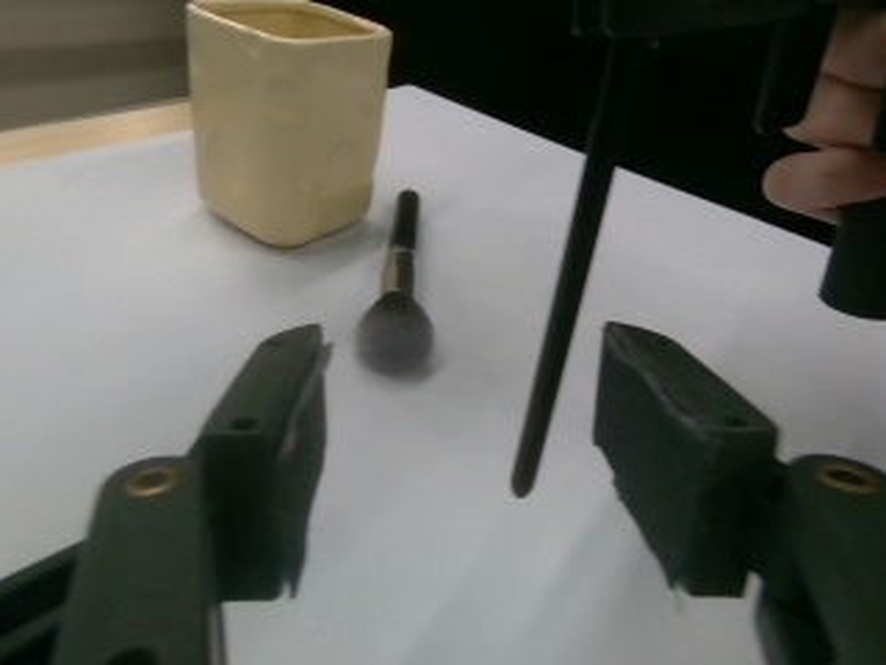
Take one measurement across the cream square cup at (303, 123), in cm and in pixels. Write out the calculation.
Real size ~ 9.4 cm
Edge pixels: (195, 123), (380, 123)
Apparent size = 380 - 195 = 185 px
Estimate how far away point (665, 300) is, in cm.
34.8
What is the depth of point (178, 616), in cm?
5.0
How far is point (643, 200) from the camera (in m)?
0.462
